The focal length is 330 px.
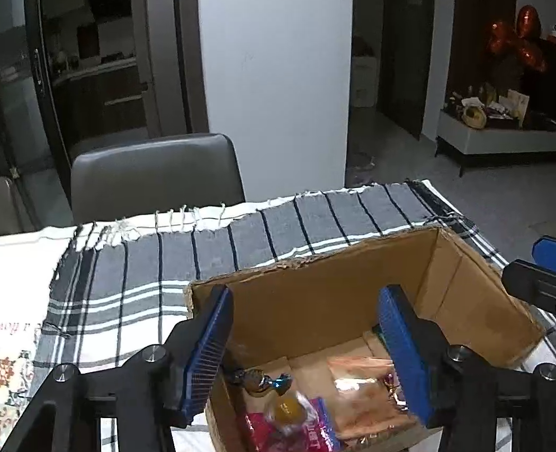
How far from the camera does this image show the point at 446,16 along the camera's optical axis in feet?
5.931

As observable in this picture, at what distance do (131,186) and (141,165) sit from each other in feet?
0.149

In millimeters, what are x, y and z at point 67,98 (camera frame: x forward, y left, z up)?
(2658, 2203, 1253)

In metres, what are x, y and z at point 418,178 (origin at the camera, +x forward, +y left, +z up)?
(2.062, -0.953, 0.320)

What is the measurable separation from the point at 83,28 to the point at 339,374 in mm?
3853

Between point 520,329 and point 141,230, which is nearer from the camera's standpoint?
point 520,329

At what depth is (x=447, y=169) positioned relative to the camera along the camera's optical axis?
216.3 centimetres

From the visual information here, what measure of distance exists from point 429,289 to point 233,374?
0.219 meters

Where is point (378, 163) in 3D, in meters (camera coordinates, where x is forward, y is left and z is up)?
(2.245, -0.722, 0.449)

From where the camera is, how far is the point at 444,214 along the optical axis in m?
0.536

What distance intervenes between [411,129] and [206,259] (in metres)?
2.776

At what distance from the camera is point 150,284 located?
1.447 ft

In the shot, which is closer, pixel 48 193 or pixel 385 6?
pixel 48 193

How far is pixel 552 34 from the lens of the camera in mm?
1678

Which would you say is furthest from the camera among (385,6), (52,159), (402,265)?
(385,6)

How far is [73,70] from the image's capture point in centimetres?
265.9

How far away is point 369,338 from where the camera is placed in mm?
343

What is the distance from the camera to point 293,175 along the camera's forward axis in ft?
4.795

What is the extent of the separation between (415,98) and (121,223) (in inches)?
107.34

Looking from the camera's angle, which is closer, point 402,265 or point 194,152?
point 402,265

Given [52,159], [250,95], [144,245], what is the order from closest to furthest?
[144,245] → [250,95] → [52,159]

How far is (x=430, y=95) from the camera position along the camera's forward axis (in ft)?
7.558

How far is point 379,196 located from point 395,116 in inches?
108.83
